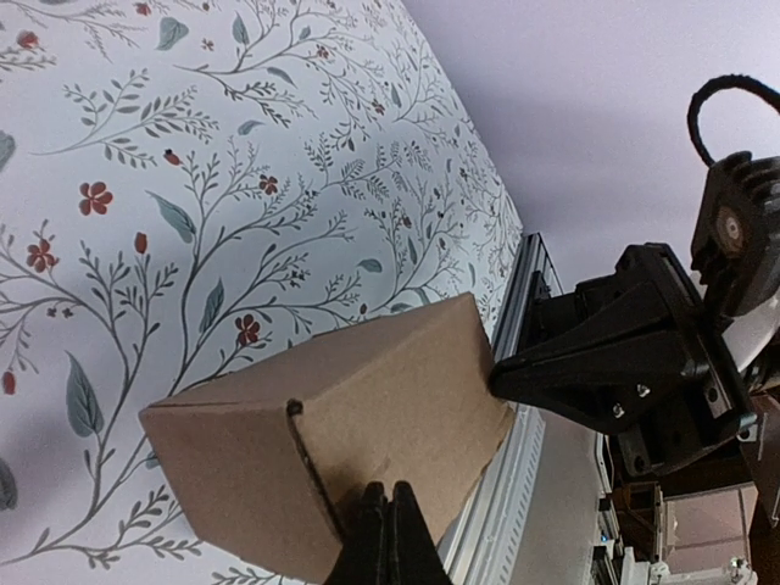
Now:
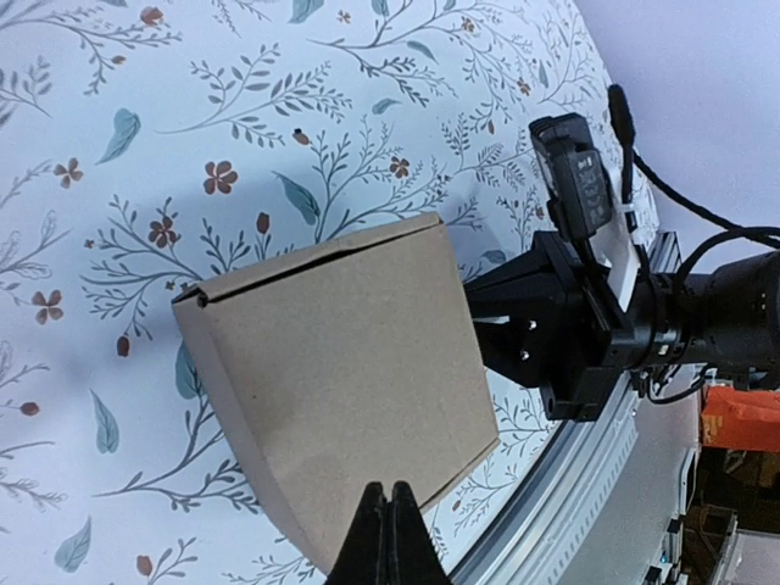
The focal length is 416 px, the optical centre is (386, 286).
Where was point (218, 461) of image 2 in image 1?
[129, 504]
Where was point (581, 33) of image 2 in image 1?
[429, 58]
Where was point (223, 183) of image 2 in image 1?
[99, 204]
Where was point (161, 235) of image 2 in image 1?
[39, 259]
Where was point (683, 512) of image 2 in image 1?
[608, 490]
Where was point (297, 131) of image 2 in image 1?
[168, 151]
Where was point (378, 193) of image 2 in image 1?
[250, 209]
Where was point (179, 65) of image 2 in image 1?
[53, 88]
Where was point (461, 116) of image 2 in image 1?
[322, 135]
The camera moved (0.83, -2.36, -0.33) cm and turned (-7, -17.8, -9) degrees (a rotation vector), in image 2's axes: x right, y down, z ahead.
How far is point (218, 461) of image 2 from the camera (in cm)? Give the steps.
Same point in image 1: (129, 504)
Lens distortion: too large to triangulate
Estimated depth ≈ 16.3 cm
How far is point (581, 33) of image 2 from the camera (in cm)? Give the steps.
Same point in image 1: (429, 58)
Lens distortion: too large to triangulate
Estimated depth ≈ 43.4 cm
